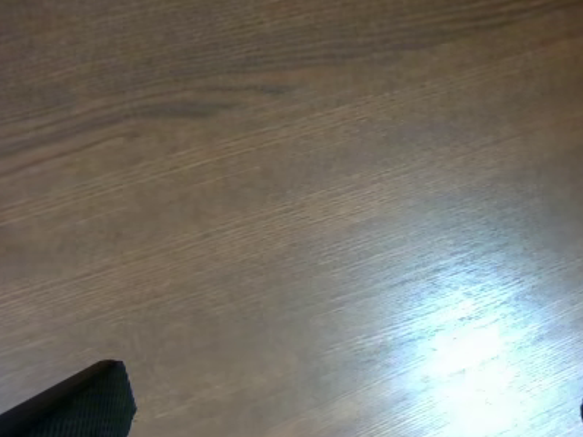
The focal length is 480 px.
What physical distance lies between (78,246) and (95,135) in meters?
0.070

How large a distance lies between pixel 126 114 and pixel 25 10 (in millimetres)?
78

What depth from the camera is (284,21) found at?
0.997ft

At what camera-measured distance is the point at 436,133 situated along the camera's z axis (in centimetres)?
32.4

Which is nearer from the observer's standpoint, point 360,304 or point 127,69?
point 127,69

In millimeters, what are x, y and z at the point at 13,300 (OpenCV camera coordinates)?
(-171, 51, 318)

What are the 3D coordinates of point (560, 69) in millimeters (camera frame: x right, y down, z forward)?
(198, -110, 325)

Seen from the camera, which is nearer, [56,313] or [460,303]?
[56,313]

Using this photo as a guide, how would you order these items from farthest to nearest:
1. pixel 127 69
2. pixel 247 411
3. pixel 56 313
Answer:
pixel 247 411 > pixel 56 313 > pixel 127 69

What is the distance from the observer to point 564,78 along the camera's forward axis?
32.7 cm

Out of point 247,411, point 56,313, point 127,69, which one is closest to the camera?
point 127,69

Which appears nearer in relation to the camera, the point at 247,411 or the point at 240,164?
the point at 240,164

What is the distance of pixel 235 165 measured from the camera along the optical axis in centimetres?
31.6

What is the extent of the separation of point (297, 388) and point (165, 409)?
3.55 inches

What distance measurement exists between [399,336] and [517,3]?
255mm

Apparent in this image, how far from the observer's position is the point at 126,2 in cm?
29.5

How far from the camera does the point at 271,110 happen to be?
312 mm

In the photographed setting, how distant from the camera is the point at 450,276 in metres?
0.342

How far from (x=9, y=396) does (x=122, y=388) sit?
0.283 metres

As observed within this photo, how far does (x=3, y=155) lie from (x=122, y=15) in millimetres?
109

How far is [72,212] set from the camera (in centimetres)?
31.2

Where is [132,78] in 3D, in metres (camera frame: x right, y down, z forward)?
(-0.096, -0.086, 0.302)

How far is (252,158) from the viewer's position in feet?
1.036
